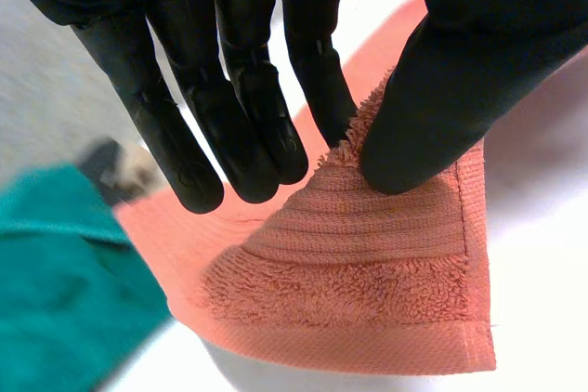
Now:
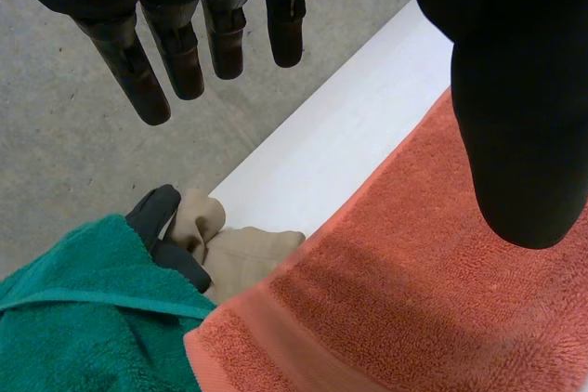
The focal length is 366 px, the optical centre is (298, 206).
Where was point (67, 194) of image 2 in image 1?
[2, 138]
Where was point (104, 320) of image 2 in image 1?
[73, 244]
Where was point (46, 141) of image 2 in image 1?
out of view
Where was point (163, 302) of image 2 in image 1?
[118, 232]
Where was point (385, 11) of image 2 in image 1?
out of view
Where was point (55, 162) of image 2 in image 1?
out of view
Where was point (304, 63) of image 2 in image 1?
hidden
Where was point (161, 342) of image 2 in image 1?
[117, 260]
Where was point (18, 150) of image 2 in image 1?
out of view
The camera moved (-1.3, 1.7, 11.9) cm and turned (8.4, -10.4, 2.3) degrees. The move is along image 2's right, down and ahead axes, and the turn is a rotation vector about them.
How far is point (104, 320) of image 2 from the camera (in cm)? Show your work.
Same point in image 1: (73, 244)
Lens distortion: small
Corrected for the turn = (73, 244) rotated by (-8.4, 10.4, -2.3) degrees = (154, 301)
Disparity in x = 154 - 104 = 50 px
Pixels from centre = 154 - 298 = -144 px
Depth = (focal length * move right - pixels from centre * move ahead) / disparity = (366 * (-1.3) - (-144) * 11.9) / 50 = (-475.8 - (-1713.6)) / 50 = 1237.8 / 50 = 24.8 cm
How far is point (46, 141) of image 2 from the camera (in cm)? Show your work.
Same point in image 1: out of view, so can't triangulate
Depth ≈ 55.0 cm
